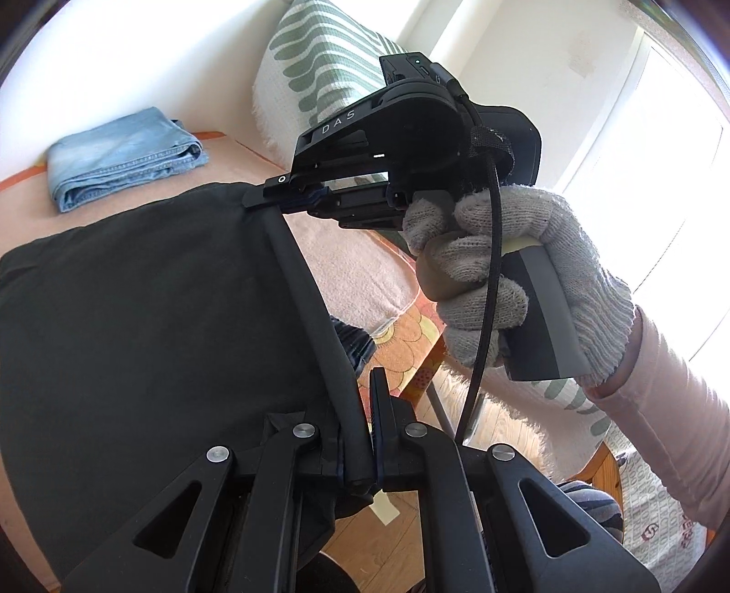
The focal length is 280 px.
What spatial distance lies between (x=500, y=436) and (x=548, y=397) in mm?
450

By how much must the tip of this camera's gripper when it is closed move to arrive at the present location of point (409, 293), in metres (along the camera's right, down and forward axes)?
(0.055, -0.047, 0.181)

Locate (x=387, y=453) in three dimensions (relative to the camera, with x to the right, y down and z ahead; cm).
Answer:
(0.8, 4.3, 7.3)

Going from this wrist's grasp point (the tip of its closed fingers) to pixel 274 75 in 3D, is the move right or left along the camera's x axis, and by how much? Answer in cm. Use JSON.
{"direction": "left", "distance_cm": 17.6}

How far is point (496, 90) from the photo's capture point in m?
0.794

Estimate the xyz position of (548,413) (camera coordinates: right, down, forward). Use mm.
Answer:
(300, 174, 350)

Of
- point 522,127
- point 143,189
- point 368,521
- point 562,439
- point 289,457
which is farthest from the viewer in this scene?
point 368,521

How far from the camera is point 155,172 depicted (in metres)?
0.258

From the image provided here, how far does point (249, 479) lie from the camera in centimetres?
6.0

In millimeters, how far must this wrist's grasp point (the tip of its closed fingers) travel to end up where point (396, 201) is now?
101

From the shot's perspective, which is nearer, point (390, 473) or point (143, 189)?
point (390, 473)

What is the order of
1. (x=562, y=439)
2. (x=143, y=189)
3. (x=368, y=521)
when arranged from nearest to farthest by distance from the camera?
(x=143, y=189), (x=562, y=439), (x=368, y=521)

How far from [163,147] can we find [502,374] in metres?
0.578

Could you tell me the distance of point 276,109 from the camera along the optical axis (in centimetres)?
44.5

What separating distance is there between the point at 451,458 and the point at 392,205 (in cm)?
13.8

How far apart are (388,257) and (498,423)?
68.0cm

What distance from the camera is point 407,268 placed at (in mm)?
350

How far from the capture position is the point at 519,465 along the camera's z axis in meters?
0.057

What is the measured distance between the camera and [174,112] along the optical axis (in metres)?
0.374

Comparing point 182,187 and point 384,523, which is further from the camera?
point 384,523

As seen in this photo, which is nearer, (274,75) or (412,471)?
(412,471)

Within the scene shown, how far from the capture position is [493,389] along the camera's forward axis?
39.6cm

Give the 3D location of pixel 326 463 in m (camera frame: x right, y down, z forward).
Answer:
(-0.009, 0.044, 0.068)

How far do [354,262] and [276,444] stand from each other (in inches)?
10.47

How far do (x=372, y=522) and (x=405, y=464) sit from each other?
0.526 metres

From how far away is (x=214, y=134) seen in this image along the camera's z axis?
0.466 m

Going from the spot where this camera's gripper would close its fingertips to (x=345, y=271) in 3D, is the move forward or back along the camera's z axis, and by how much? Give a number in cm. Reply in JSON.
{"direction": "forward", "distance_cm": 17.5}
